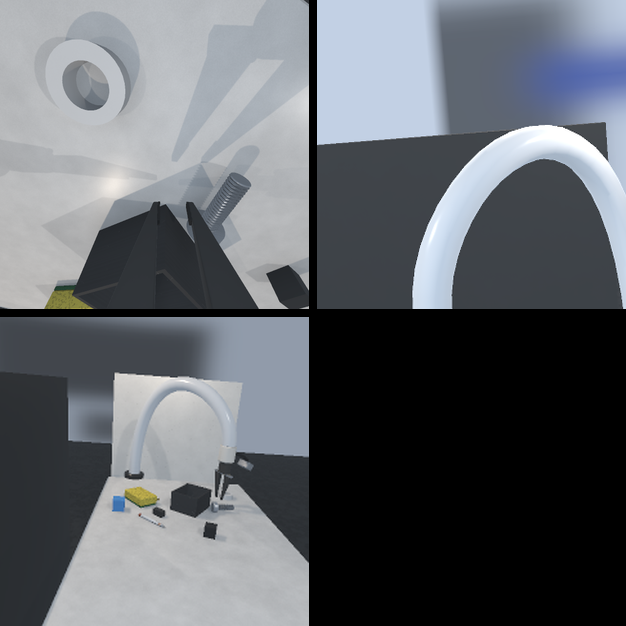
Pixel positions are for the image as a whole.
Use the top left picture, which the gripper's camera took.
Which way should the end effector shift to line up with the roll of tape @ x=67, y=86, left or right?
left

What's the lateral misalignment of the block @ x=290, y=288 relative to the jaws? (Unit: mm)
157 mm right

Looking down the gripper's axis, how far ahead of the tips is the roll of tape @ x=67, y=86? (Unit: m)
approx. 0.018 m

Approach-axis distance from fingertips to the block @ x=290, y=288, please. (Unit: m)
approx. 0.007 m

